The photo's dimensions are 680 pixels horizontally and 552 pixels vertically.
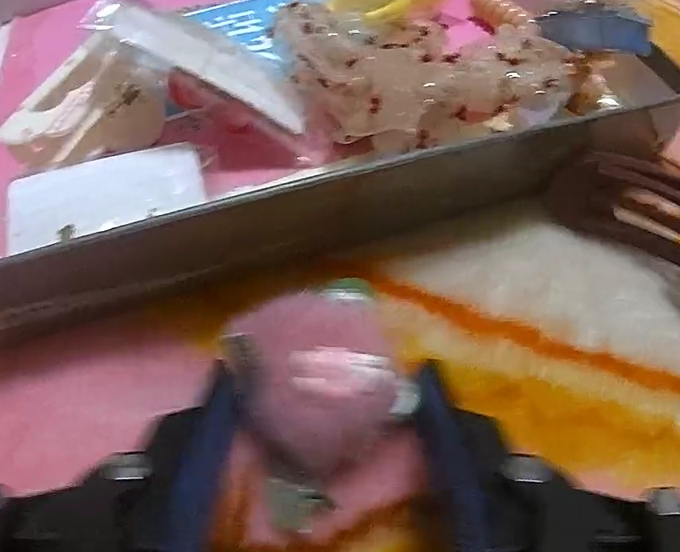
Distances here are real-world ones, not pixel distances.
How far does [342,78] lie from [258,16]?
0.298ft

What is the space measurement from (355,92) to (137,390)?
0.11m

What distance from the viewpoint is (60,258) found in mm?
98

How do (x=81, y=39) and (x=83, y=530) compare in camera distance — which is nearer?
(x=83, y=530)

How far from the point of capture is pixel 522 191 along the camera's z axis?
0.16 meters

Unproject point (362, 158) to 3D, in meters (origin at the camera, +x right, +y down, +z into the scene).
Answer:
(0.007, -0.038, 0.158)

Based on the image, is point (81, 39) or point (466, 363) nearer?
point (466, 363)

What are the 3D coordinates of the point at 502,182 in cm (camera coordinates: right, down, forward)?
(5.0, -2.8, 14.5)

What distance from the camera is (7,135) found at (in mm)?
126

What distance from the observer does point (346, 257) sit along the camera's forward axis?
0.14 meters

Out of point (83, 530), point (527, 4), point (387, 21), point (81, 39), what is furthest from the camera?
point (527, 4)

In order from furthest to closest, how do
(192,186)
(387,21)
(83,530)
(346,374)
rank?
(387,21)
(192,186)
(346,374)
(83,530)

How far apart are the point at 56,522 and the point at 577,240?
167 millimetres

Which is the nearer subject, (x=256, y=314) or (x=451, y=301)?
(x=256, y=314)

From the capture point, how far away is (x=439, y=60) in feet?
0.51

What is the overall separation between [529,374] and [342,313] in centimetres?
6.0

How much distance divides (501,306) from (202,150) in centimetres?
11.1

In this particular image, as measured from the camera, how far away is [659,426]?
0.389ft

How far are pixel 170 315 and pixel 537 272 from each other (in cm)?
11.1

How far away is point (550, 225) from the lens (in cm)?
15.9

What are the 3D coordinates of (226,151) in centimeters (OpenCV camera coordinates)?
(-3.9, -4.3, 16.2)

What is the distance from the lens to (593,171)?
6.23 inches

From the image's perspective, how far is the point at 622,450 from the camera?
0.376ft
